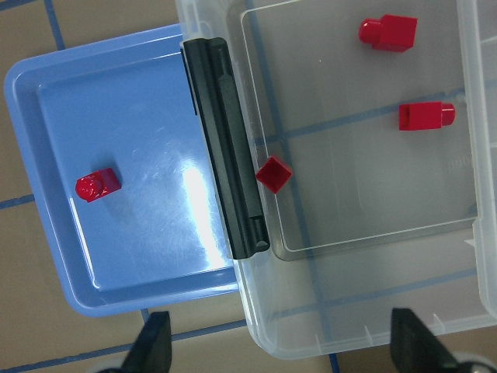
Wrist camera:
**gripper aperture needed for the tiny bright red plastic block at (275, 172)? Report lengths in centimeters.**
roughly 3.1 cm

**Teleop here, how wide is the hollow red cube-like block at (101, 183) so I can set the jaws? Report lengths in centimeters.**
roughly 2.9 cm

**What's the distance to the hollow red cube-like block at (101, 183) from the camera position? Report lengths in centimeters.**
roughly 43.2 cm

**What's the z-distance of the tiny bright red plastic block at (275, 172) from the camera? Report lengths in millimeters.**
roughly 403 mm

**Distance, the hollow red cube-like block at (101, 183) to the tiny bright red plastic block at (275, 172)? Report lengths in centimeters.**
roughly 20.9 cm

